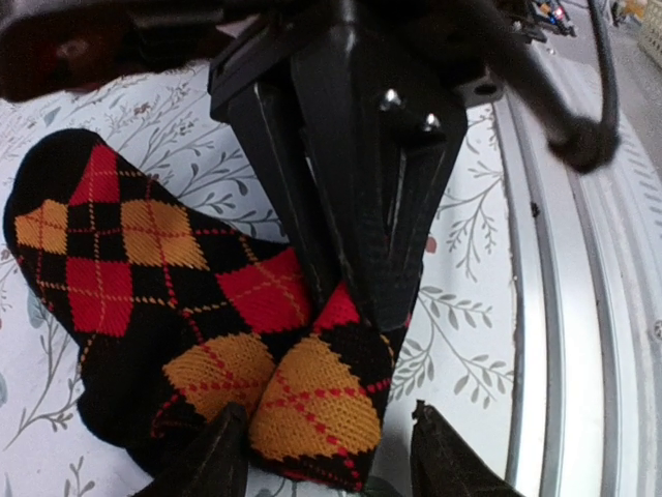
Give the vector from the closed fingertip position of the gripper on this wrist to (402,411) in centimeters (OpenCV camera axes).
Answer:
(2.5, 0.4, 1.3)

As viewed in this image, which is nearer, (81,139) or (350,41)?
(350,41)

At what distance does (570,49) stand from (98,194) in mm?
437

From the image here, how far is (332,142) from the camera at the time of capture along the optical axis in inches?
3.24

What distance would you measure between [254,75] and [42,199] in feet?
0.470

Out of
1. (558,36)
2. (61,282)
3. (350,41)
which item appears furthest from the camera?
(558,36)

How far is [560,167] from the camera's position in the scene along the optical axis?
17.1 cm

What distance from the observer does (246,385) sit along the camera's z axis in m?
0.094

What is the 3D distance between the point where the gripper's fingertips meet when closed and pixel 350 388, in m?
0.021

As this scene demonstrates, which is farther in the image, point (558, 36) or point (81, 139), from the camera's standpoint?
point (558, 36)

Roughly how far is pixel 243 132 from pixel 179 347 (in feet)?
0.238

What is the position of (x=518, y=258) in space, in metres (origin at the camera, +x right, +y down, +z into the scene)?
(0.083, 0.006, 0.139)

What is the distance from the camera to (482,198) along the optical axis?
0.521 ft

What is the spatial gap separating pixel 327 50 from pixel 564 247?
0.451 ft

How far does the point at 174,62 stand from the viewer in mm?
73

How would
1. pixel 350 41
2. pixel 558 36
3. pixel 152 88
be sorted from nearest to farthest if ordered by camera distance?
pixel 350 41 → pixel 152 88 → pixel 558 36

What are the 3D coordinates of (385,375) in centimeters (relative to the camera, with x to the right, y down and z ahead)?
(1.5, 3.5, 9.0)

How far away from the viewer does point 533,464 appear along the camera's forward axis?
3.59 inches

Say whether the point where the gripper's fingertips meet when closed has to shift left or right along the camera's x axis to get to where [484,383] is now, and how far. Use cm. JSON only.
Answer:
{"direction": "right", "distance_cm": 5.5}

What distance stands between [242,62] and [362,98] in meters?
0.051

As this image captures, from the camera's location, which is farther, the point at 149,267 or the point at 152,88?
the point at 152,88

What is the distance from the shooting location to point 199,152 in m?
0.184

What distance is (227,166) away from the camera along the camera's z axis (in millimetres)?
176

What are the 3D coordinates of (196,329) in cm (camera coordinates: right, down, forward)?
(-4.4, 2.8, 10.9)

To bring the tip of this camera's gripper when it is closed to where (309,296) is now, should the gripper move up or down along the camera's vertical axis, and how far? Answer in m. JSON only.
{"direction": "up", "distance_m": 0.035}

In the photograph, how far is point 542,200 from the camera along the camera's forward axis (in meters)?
0.158

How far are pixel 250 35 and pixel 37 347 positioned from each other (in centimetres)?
15.9
